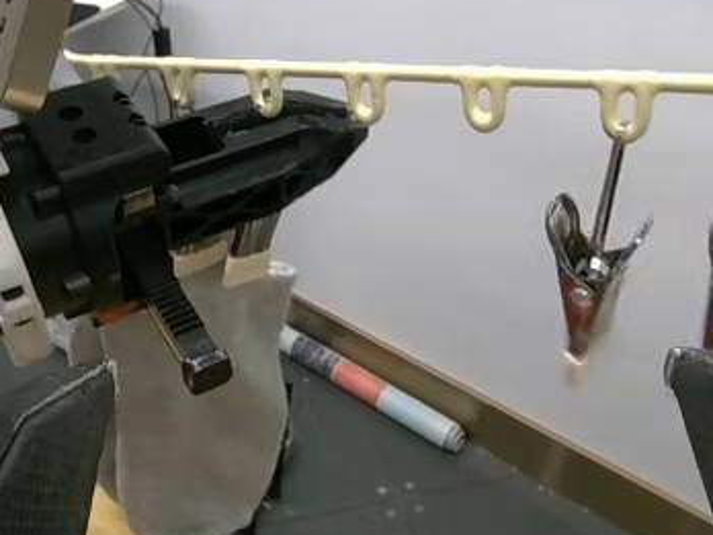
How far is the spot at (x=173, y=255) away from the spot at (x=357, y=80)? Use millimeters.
73 mm or so.
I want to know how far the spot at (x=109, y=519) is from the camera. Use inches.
Estimated at 15.2 in.
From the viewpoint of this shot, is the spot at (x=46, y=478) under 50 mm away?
nope
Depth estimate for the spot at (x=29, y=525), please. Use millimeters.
73 mm, roughly.
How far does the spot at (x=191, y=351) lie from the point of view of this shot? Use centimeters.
Approximately 20.6 cm.
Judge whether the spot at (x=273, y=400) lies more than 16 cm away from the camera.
yep
